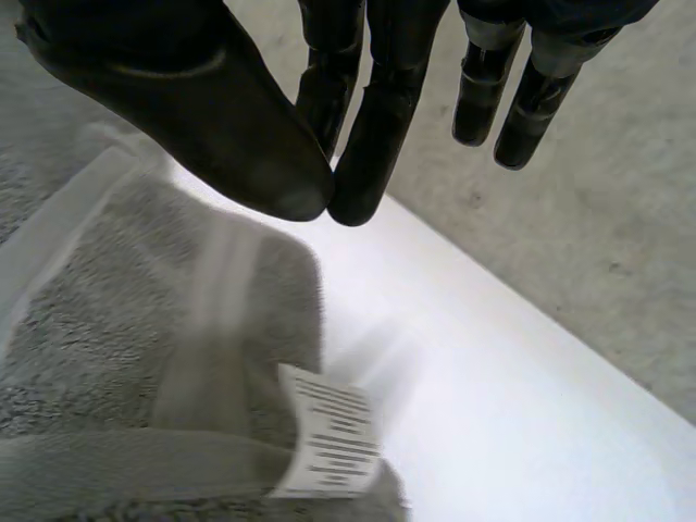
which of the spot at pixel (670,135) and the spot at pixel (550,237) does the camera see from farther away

spot at pixel (550,237)

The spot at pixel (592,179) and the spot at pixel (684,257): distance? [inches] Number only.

5.7

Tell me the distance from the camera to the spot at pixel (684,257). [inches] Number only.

20.7

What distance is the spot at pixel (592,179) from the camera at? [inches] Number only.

21.9

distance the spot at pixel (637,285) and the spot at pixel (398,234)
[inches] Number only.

12.6

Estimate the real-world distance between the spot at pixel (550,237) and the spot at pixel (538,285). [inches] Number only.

2.8

